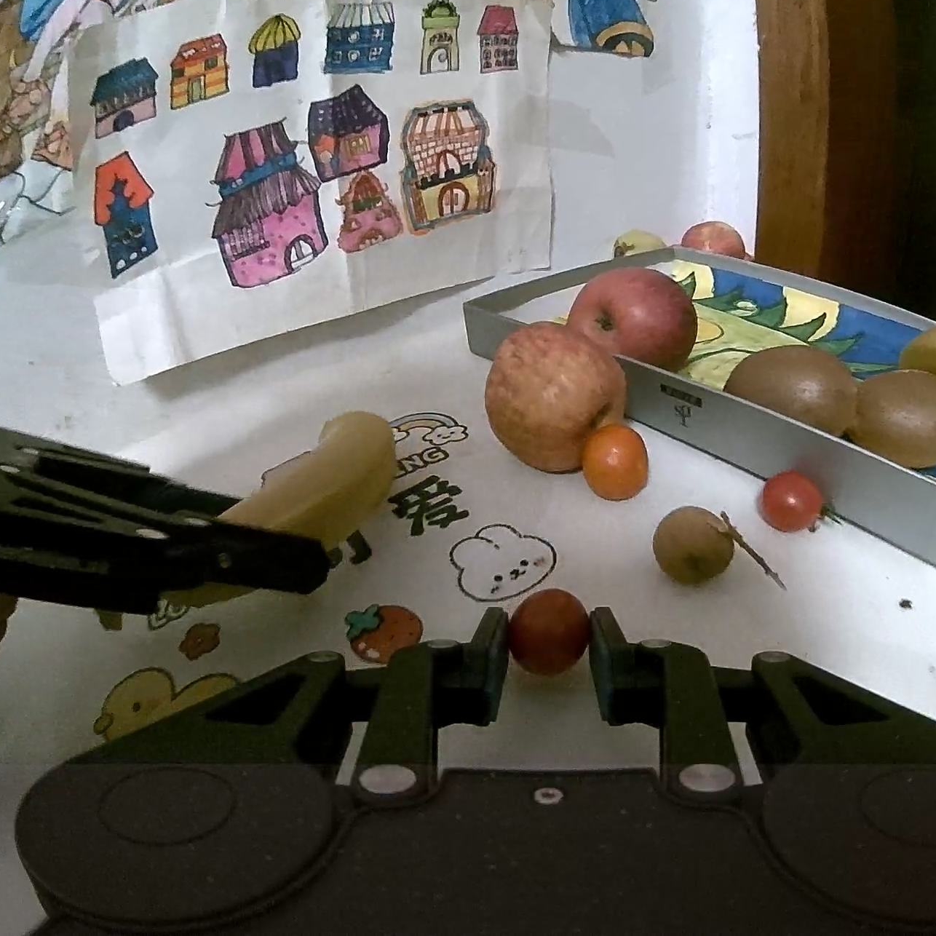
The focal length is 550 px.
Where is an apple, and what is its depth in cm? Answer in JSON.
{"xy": [552, 385], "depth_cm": 21.9}
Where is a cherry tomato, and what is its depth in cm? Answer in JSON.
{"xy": [790, 504], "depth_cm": 20.5}
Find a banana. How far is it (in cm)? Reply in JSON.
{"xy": [325, 490], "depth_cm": 17.9}
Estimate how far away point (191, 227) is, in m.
0.269
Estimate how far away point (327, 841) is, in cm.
4.3
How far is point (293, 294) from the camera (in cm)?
33.2
